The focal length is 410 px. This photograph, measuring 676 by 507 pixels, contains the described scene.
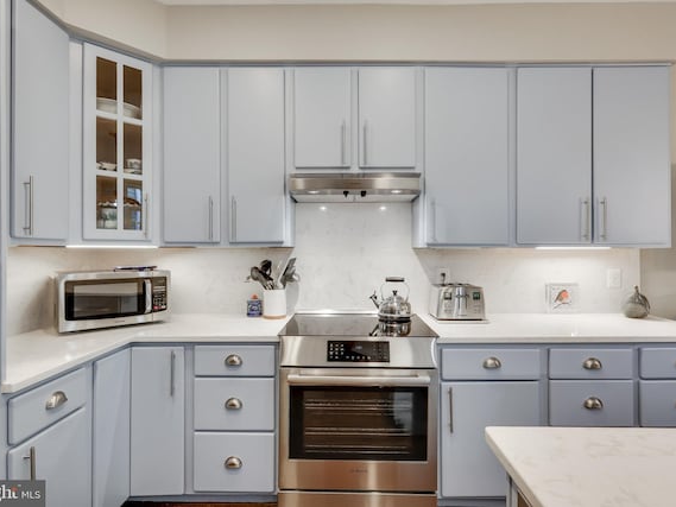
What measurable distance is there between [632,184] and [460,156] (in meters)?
0.96

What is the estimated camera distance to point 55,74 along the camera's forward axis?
1.83 metres

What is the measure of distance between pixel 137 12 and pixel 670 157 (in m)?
3.14

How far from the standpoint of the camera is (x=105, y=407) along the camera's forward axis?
5.86 ft

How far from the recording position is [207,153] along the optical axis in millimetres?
2246

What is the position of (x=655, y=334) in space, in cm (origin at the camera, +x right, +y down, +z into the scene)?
(154, 39, 194)

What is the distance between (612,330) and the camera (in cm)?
203

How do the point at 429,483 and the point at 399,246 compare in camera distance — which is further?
the point at 399,246

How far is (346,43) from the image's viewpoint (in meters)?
2.22

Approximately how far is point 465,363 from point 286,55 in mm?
1859

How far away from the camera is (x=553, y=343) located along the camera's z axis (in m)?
1.93

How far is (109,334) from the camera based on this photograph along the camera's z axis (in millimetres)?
1987

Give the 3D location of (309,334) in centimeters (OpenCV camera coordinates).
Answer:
(-14, 39, 197)

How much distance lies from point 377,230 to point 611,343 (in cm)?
137

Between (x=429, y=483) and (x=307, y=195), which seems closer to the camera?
(x=429, y=483)

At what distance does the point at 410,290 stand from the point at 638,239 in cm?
128

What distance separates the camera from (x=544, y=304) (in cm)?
255

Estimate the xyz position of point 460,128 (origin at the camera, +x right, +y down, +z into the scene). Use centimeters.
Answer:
(67, -69, 222)

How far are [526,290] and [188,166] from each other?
85.2 inches

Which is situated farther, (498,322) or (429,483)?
(498,322)

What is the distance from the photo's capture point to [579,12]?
219 cm
